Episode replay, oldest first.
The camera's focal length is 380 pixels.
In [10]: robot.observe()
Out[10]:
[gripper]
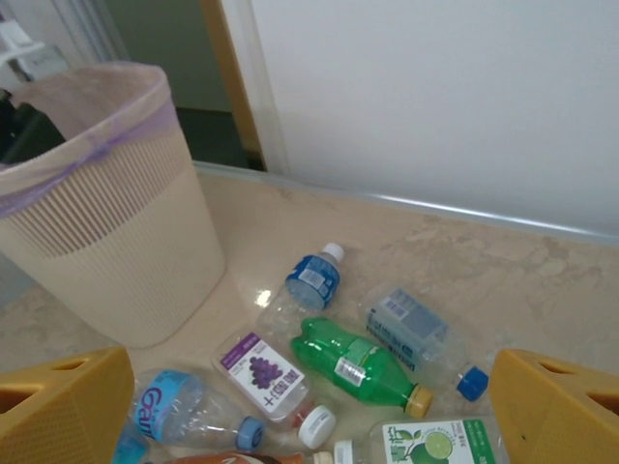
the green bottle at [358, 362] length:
6 in.
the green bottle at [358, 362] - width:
2 in.
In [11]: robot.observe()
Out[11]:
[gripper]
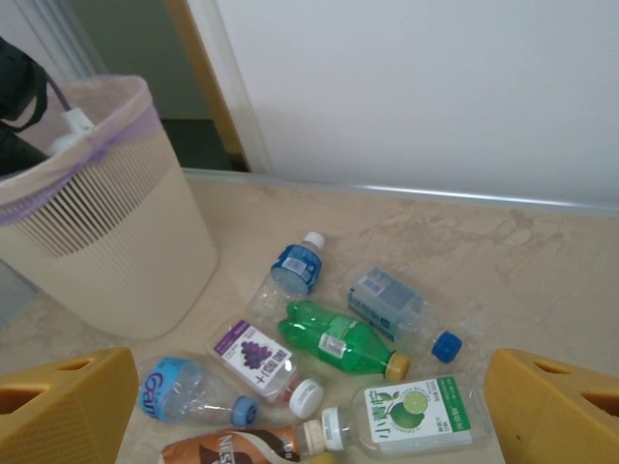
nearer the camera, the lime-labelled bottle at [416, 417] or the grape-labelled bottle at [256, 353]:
The lime-labelled bottle.
